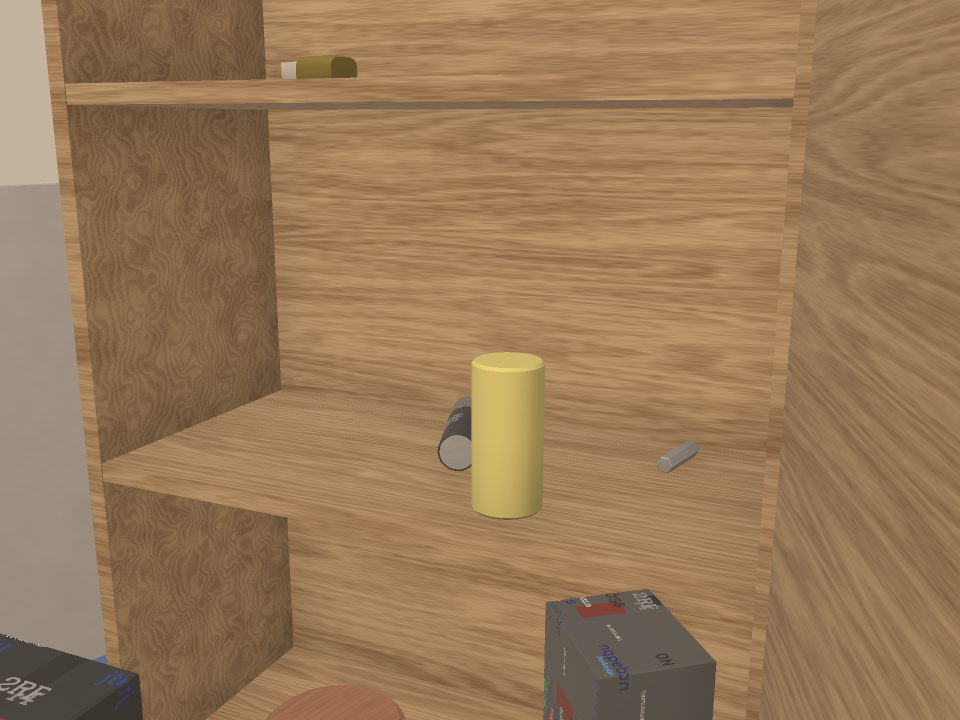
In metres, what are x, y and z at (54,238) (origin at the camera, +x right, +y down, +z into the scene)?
(-0.423, -0.121, 0.952)

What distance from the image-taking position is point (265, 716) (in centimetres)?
62.1

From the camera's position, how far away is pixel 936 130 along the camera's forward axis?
0.214m

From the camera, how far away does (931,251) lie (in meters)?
0.216

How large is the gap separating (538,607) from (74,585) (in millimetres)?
637

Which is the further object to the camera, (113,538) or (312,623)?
(312,623)

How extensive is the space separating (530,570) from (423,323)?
0.560 ft

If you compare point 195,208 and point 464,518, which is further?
point 195,208

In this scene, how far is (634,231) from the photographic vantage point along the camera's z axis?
53.3cm

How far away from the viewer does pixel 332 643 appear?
0.688 m

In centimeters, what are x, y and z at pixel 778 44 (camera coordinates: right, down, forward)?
(15.0, -15.9, 48.2)

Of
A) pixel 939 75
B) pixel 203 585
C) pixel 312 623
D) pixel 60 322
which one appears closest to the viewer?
pixel 939 75

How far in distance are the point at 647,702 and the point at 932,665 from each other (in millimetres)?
278

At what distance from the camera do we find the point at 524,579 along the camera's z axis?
611 millimetres

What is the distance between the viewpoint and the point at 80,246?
48.6 cm

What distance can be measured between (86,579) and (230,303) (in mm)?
583

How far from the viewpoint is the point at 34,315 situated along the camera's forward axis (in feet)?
3.122
